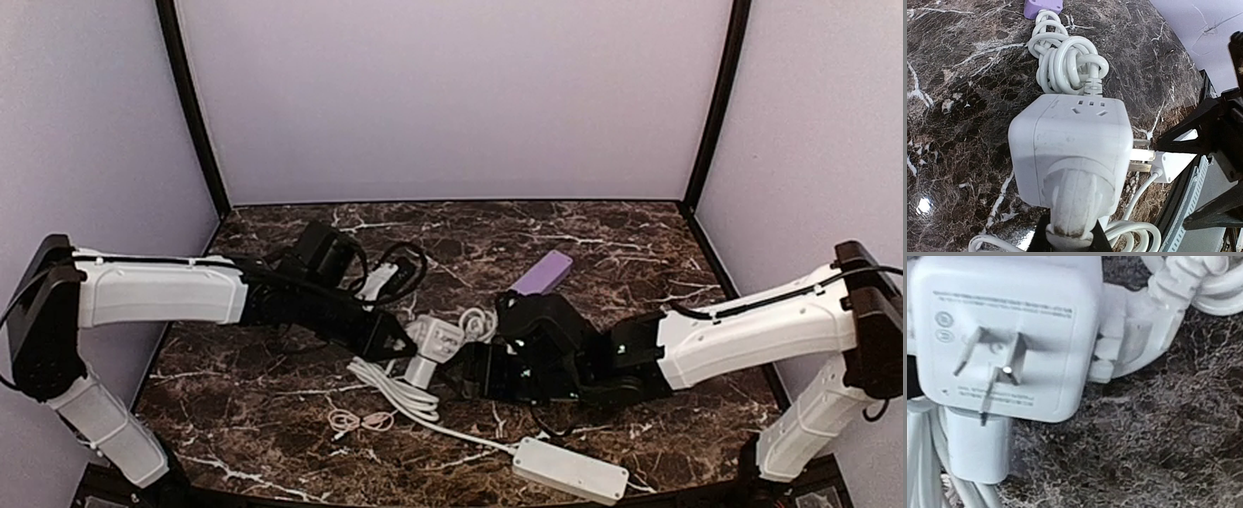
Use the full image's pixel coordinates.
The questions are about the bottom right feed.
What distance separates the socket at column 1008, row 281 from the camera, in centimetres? 10.0 cm.
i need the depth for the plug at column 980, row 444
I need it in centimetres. 14.0 cm.
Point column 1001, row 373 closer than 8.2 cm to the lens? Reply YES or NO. NO.
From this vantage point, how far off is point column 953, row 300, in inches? 4.0 in.
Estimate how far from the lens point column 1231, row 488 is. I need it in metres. 0.168 m.
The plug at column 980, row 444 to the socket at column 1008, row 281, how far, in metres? 0.067 m.
